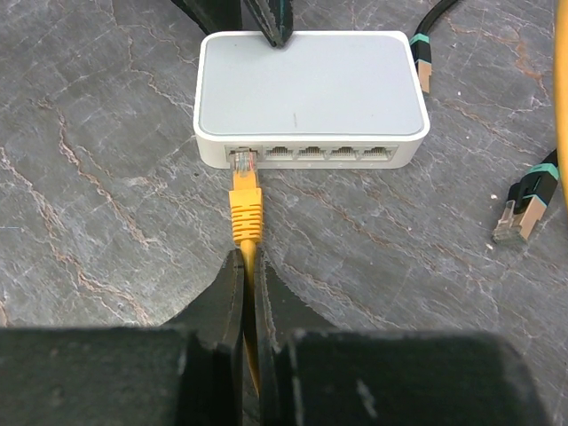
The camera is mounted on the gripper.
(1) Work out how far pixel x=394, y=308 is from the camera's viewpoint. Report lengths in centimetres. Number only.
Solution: 15.6
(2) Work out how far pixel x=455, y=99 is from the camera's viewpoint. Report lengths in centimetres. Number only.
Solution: 20.9
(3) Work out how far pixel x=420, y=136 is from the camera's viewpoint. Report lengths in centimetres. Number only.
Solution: 16.8
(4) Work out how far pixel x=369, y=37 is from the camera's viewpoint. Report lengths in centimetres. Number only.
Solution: 19.2
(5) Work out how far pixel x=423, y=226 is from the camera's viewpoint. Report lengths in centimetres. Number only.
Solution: 17.3
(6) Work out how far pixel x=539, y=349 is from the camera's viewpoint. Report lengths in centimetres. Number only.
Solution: 15.2
